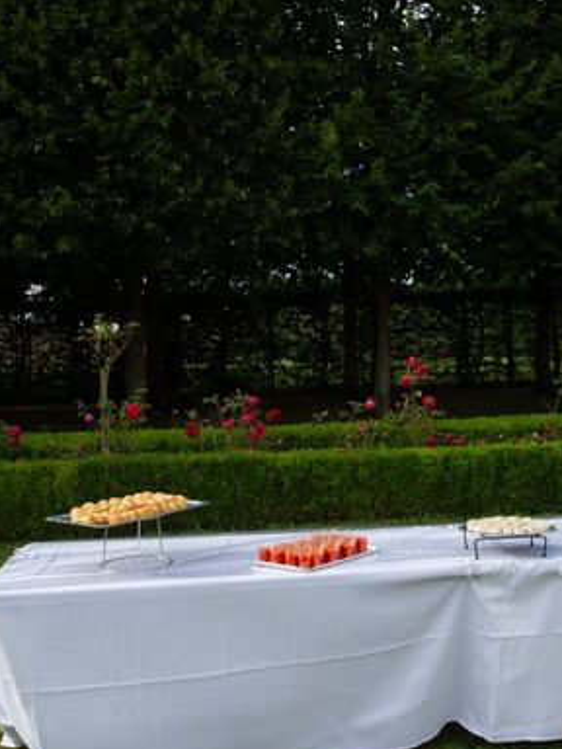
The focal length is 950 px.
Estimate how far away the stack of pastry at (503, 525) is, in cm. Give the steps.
Endpoints: (464, 528), (552, 525)
Actual size ≈ 40.6 cm
Apparent size = √((552 − 464)² + (528 − 525)²) = 88 px
Distance from the camera = focal length × actual size / apparent size = 950 × 40.6 / 88 = 438.3 cm
